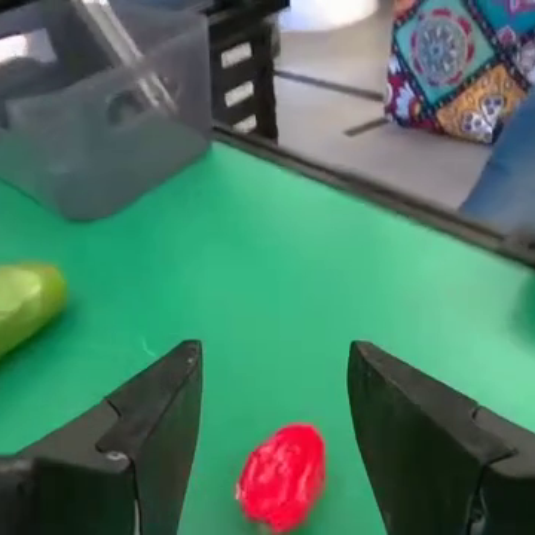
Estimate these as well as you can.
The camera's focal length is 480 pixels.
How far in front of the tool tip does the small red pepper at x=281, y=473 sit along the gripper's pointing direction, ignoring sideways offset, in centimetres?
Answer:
About 2.0 centimetres.
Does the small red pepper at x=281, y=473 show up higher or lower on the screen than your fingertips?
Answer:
Lower.
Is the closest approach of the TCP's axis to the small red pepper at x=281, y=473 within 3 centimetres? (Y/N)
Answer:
N
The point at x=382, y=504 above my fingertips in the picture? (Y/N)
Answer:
N.
